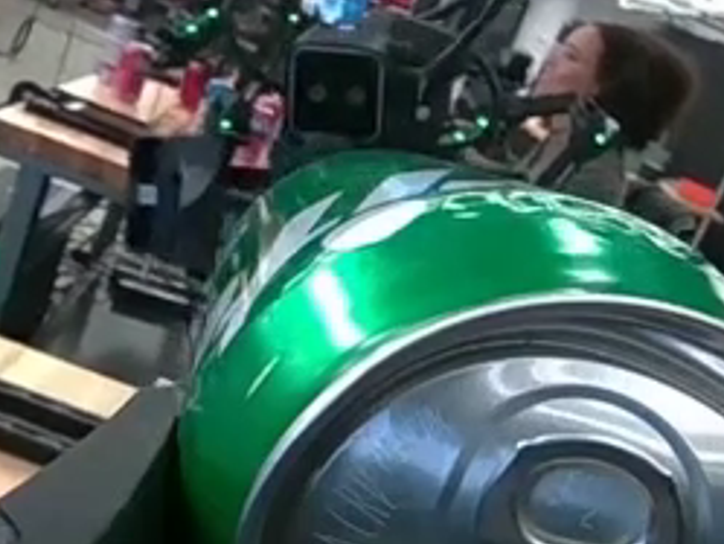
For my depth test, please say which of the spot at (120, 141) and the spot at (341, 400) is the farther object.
spot at (120, 141)
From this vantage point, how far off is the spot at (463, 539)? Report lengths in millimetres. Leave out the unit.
77
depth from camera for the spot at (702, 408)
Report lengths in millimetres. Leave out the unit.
76
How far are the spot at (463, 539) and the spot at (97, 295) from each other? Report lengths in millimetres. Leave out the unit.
2897
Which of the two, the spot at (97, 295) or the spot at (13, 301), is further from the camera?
spot at (97, 295)
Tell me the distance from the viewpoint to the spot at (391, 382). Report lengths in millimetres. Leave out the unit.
75
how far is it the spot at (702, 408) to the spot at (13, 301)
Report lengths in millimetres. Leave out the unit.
2217
